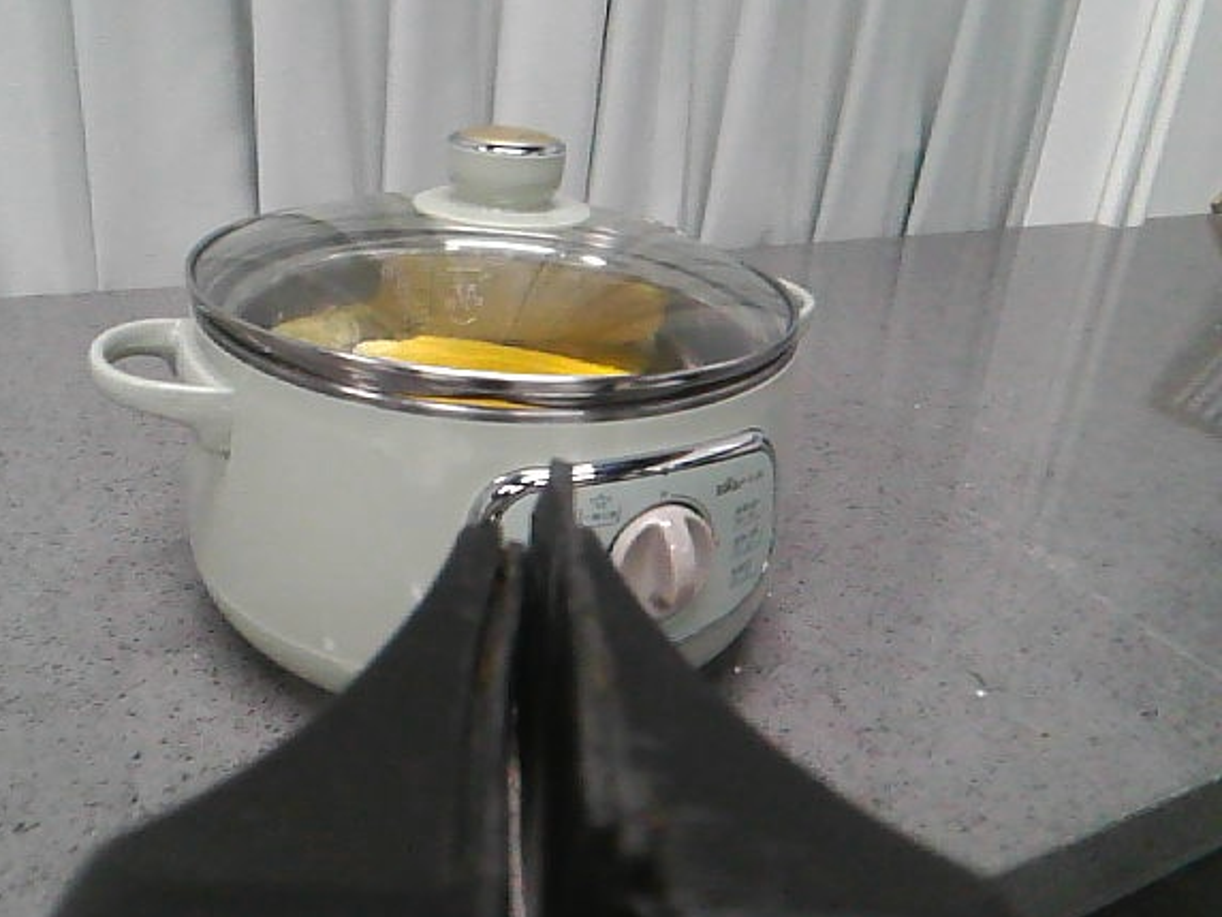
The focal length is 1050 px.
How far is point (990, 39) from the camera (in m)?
1.05
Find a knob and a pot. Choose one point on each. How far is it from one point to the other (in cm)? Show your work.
Knob: pixel (663, 548), depth ≈ 33.1 cm
Pot: pixel (445, 409), depth ≈ 31.7 cm
Gap across the image ≈ 8.1 cm
Depth gap = 33.1 - 31.7 = 1.4 cm
Distance = √(gap across the image² + depth gap²) = √(8.1² + 1.4²) = 8.2 cm
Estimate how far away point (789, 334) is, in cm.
38.2
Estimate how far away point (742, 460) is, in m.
0.35
